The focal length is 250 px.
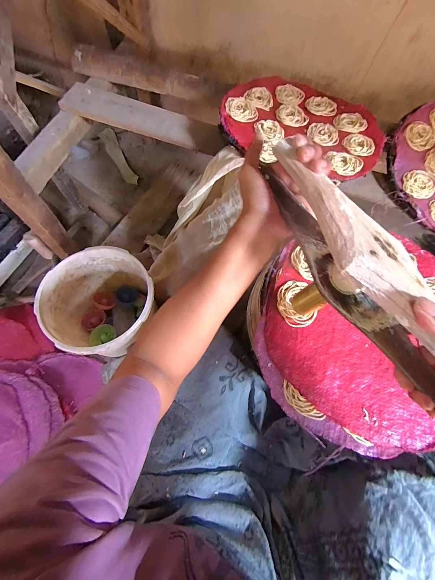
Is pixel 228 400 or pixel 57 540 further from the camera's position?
pixel 228 400

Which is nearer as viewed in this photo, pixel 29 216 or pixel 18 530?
pixel 18 530

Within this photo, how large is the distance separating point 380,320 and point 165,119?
626 mm

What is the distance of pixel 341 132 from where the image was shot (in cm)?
55.2

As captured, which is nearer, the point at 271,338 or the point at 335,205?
the point at 335,205

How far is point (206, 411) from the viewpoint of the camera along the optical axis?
422 mm

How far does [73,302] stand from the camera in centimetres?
63.1

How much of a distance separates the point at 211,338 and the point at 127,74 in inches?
28.75

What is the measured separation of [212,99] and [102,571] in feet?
2.647

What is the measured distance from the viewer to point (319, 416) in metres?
0.336

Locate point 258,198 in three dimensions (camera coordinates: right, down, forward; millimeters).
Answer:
(45, -101, 279)

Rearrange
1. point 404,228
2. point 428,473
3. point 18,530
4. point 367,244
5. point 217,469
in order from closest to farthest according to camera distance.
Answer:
point 18,530 < point 367,244 < point 428,473 < point 217,469 < point 404,228

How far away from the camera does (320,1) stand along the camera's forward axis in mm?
650

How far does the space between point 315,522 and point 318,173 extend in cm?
46.6

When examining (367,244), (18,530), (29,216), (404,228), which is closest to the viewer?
(18,530)

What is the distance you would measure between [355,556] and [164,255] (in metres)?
0.657

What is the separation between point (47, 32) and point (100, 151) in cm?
42.4

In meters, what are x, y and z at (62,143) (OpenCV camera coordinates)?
(-0.361, -0.342, 0.586)

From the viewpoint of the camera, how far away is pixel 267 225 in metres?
0.287

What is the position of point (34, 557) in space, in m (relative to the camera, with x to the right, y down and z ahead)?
(-0.103, 0.150, 0.141)

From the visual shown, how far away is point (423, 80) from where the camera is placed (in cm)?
70.3

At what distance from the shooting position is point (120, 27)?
0.630 m

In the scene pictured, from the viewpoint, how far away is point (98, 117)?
581 mm
